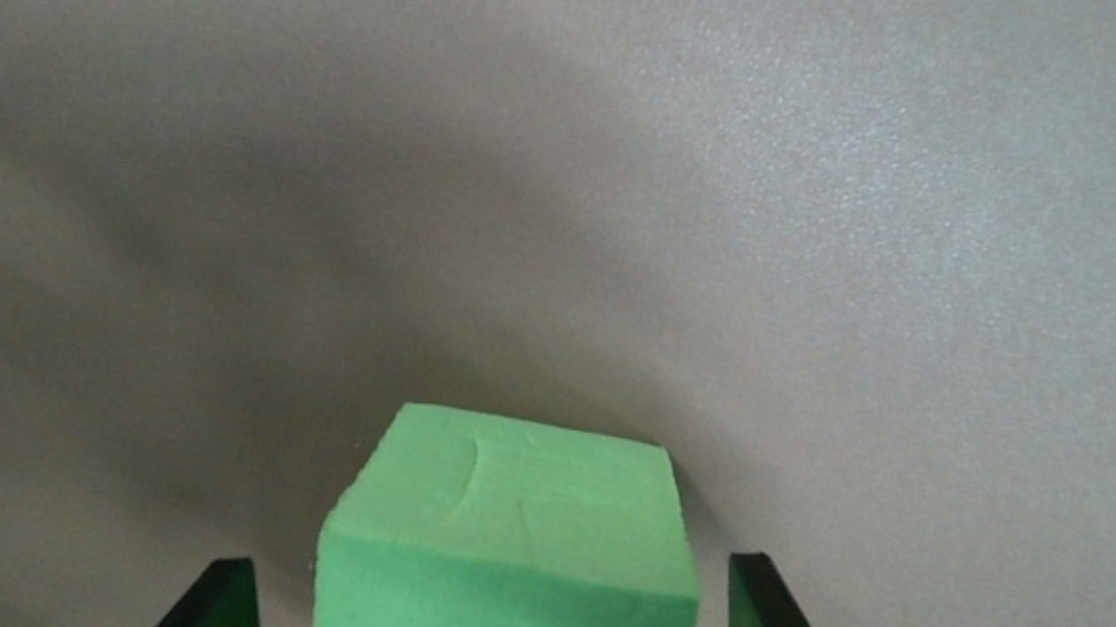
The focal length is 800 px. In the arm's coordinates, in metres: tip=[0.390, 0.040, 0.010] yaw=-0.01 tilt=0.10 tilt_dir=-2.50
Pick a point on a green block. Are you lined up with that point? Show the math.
Green block: pixel (508, 586)
Going straight down, the gripper lands at: (494, 565)
Gap right in the image ≈ 0.008 m
Gap up in the image ≈ 0.019 m, ignoring height (the point only appears below the landing spot because of the viewpoint)
Image right, in the arm's axes = (cos(yaw), sin(yaw)) = (cos(-0.01), sin(-0.01)) = (1.000, -0.010)
Image up, in the arm's axes = (-sin(yaw), cos(yaw)) = (0.010, 1.000)
Move = gap right * image right + gap up * image up = 0.008 * (1.000, -0.010) + 0.019 * (0.010, 1.000) = (0.008, 0.019) m
Goal = tip + move = (0.390, 0.040) + (0.008, 0.019) = (0.398, 0.059) m
Length of the move = sqrt(0.008^2 + 0.019^2) = 0.021 m
Lined up (within 0.02 m)? 0.021 >= 0.02, so no
